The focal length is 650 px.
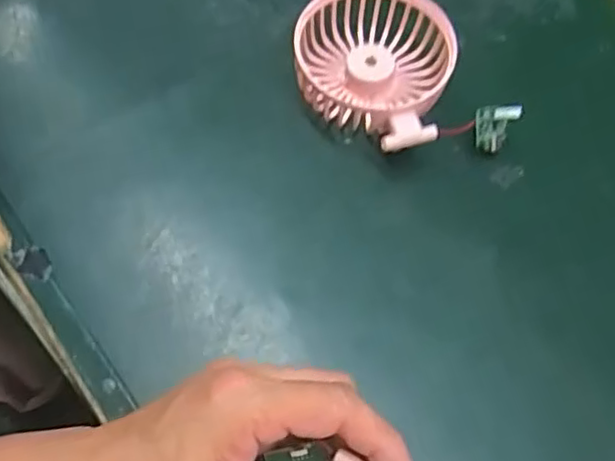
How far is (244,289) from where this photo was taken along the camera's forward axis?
1.068 ft

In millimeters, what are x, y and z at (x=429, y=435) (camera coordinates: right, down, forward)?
(58, 98, 308)

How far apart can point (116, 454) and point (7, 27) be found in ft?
0.976

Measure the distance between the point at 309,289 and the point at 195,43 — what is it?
0.177 metres

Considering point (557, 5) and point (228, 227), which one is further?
point (557, 5)

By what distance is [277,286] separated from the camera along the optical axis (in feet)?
1.073

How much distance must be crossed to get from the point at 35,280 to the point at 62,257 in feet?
0.058

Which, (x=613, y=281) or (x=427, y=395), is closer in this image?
(x=427, y=395)

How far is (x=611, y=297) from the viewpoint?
0.349 m

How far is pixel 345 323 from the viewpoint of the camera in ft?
1.052

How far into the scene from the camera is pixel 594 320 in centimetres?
34.2

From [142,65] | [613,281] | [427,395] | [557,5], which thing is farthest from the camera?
[557,5]

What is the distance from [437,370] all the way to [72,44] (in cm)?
29.1

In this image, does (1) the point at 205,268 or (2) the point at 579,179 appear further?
(2) the point at 579,179

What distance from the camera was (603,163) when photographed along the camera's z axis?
38.3 cm

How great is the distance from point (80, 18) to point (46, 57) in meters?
0.038

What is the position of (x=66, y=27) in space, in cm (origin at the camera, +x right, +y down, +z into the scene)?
(-15.2, -12.8, 40.8)

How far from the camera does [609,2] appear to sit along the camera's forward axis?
43.2 centimetres

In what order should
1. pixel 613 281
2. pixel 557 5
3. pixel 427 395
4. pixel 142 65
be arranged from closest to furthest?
pixel 427 395, pixel 613 281, pixel 142 65, pixel 557 5

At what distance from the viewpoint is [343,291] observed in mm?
328

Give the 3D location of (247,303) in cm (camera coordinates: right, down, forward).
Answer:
(-3.0, 3.7, 32.3)

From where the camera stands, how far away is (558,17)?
0.428 metres

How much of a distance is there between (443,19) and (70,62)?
0.224 metres
